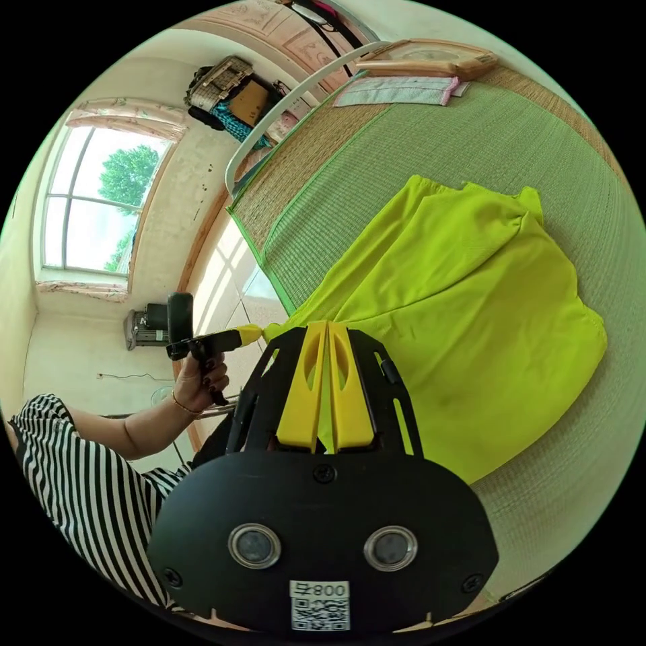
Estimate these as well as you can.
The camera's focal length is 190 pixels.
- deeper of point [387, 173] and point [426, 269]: point [387, 173]
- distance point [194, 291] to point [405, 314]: 3572 millimeters
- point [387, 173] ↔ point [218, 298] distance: 2457 millimeters
